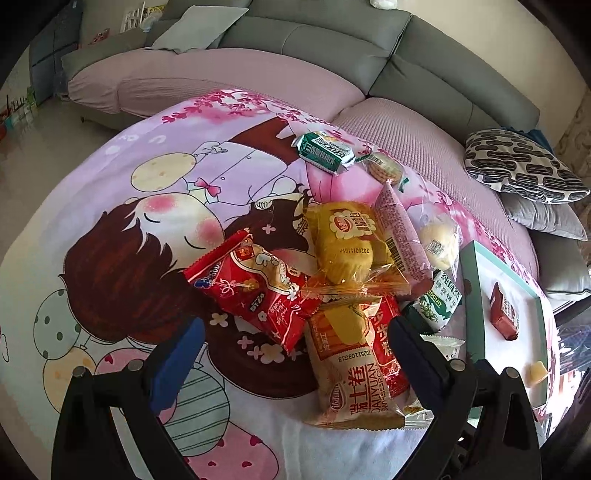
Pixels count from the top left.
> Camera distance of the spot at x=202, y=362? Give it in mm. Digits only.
132
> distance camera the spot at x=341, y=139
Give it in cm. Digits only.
32.6
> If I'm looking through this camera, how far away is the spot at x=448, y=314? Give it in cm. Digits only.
17.4
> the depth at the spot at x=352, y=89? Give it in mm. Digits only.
650
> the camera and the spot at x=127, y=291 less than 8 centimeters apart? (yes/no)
No.
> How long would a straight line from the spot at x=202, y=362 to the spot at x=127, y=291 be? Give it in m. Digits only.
0.077
